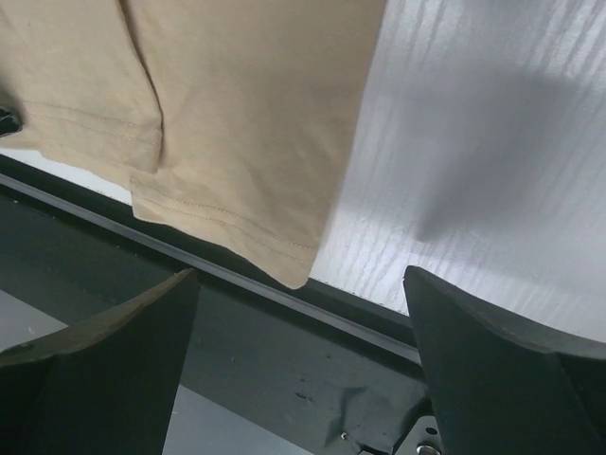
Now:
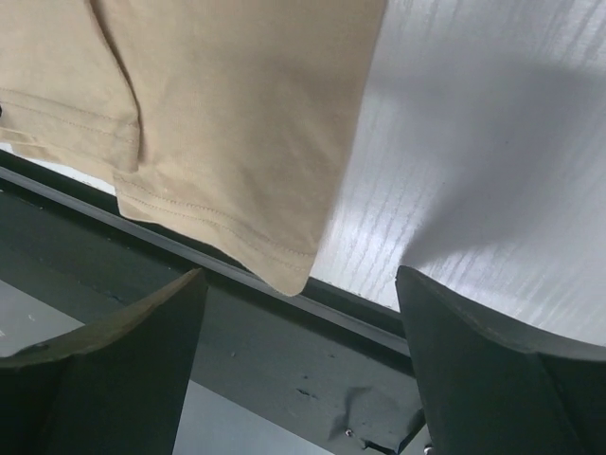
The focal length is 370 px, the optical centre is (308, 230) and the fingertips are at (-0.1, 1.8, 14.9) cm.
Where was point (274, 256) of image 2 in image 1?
[279, 250]
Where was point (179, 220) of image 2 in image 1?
[190, 220]
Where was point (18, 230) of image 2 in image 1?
[28, 241]
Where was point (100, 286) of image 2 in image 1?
[106, 294]
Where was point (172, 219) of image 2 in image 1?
[184, 220]
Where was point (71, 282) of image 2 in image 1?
[77, 292]
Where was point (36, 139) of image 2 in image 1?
[62, 147]
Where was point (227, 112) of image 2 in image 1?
[240, 118]
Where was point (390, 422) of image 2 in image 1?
[384, 423]
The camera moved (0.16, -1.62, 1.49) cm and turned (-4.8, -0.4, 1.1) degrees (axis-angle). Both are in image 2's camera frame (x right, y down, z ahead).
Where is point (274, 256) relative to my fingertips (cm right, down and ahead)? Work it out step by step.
In image 1: (279, 250)
Lens distortion: small
With the camera's turn undone = (279, 250) rotated by (4.8, 0.4, -1.1) degrees = (282, 220)
Shift in y = 220 - 256 = -36 px
Pixels from centre = 220 - 230 = -10 px
Depth = (focal length * move down - pixels from centre * move ahead) / shift = (370 * (-1.62) - (-10) * 1.49) / (-36) = (-599.4 - (-14.9)) / (-36) = -584.5 / (-36) = 16.2 cm
Right of the camera = (x - centre x) * depth / focal length = (274 - 308) * 16.2 / 370 = -1.5 cm
Down from the camera = (y - centre y) * depth / focal length = (256 - 230) * 16.2 / 370 = 1.1 cm
Offset = (right, down, depth) - fingertips = (-1.5, 1.1, 16.2) - (-0.1, 1.8, 14.9) = (-1.4, -0.7, 1.3) cm
Between the fingers? maybe
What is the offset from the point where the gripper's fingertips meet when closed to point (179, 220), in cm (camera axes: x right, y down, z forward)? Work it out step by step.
In image 1: (190, 220)
Lens distortion: small
With the camera's turn undone = (190, 220) rotated by (4.8, 0.4, -1.1) degrees = (192, 191)
Shift in y = 191 - 220 = -29 px
Pixels from centre = 191 - 230 = -39 px
Depth = (focal length * move down - pixels from centre * move ahead) / shift = (370 * (-1.62) - (-39) * 1.49) / (-29) = (-599.4 - (-58.11)) / (-29) = -541.29 / (-29) = 18.7 cm
Right of the camera = (x - centre x) * depth / focal length = (179 - 308) * 18.7 / 370 = -6.5 cm
Down from the camera = (y - centre y) * depth / focal length = (220 - 230) * 18.7 / 370 = -0.5 cm
Offset = (right, down, depth) - fingertips = (-6.5, -0.5, 18.7) - (-0.1, 1.8, 14.9) = (-6.4, -2.3, 3.8) cm
Between the fingers? no
